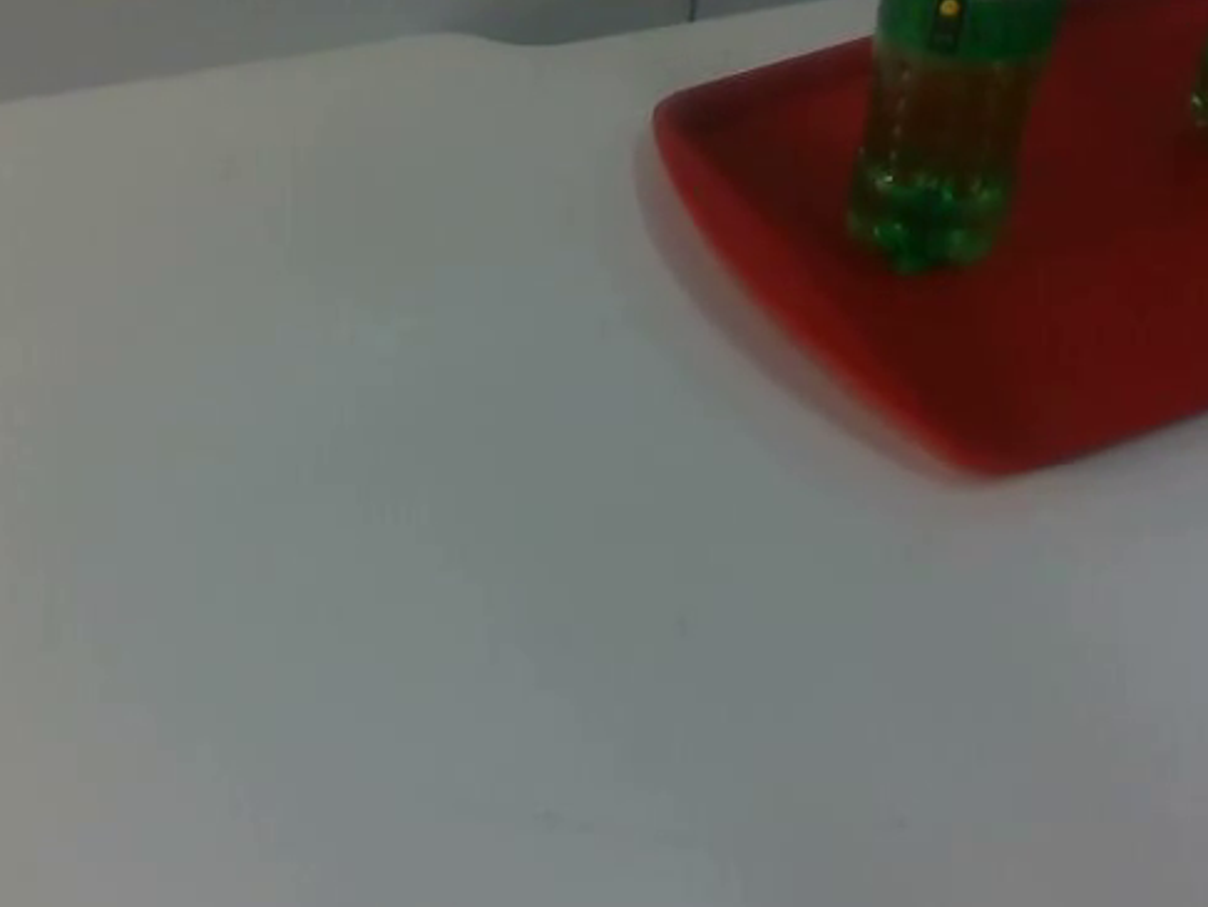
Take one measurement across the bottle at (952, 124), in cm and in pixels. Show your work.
Real size ≈ 5.6 cm
Edge pixels: (868, 111), (1021, 135)
Apparent size = √((1021 - 868)² + (135 - 111)²) = 155 px
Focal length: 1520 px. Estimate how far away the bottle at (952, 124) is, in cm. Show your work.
Distance from the camera = focal length · real size / apparent size = 1520 · 5.6 / 155 = 54.9 cm
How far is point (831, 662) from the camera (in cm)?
49.3
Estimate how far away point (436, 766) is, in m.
0.47
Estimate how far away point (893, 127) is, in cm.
57.7
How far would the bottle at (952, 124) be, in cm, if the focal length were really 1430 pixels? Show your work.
Distance from the camera = focal length · real size / apparent size = 1430 · 5.6 / 155 = 51.7 cm
